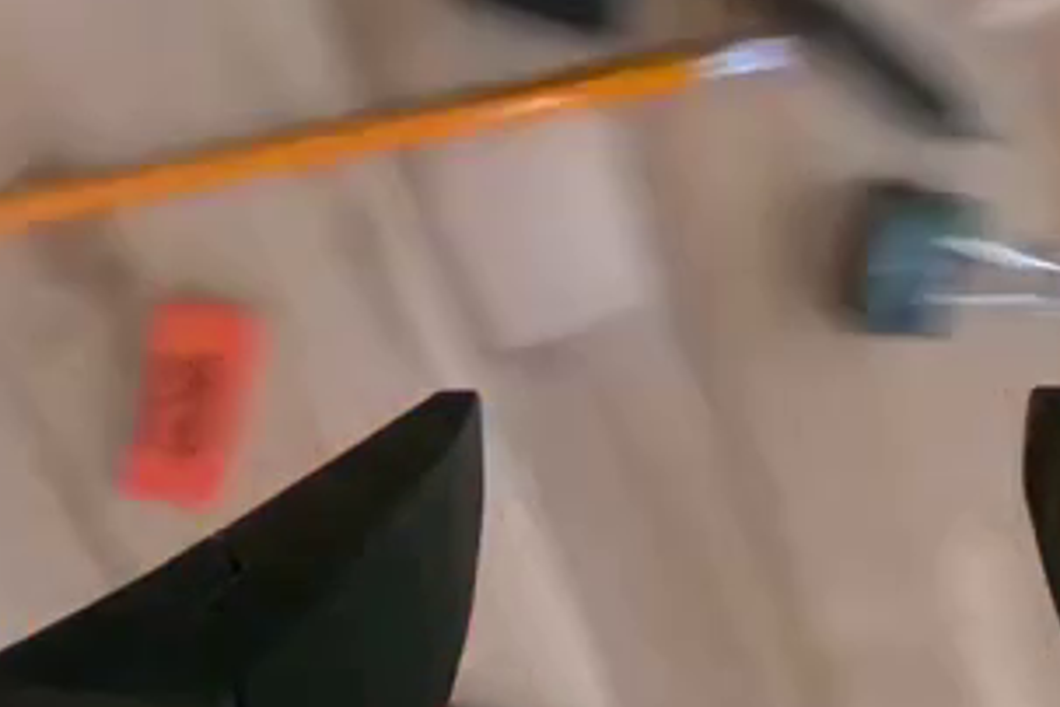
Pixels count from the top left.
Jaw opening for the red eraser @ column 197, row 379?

2.0 cm

